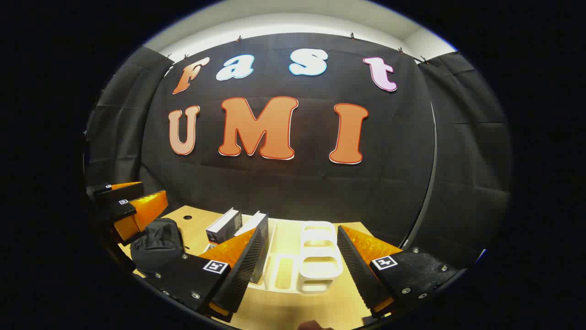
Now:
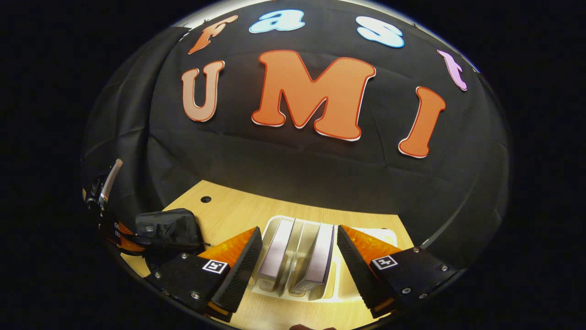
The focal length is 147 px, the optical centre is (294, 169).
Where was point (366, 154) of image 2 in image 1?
[303, 168]
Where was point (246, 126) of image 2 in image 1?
[215, 157]
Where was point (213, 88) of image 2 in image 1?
[192, 128]
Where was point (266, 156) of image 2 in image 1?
[230, 179]
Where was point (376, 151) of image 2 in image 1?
[311, 164]
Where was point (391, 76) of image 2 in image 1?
[311, 102]
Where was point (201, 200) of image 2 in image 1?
[184, 217]
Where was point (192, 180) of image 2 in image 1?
[176, 205]
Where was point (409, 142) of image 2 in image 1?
[338, 152]
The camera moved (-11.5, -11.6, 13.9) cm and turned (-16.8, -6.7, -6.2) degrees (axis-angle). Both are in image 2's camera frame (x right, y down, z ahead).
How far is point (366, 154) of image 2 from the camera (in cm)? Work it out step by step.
Same point in image 1: (303, 168)
Lens distortion: too large to triangulate
Depth ~ 43.6 cm
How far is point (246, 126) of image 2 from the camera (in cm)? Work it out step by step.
Same point in image 1: (215, 157)
Lens distortion: too large to triangulate
Depth ~ 48.1 cm
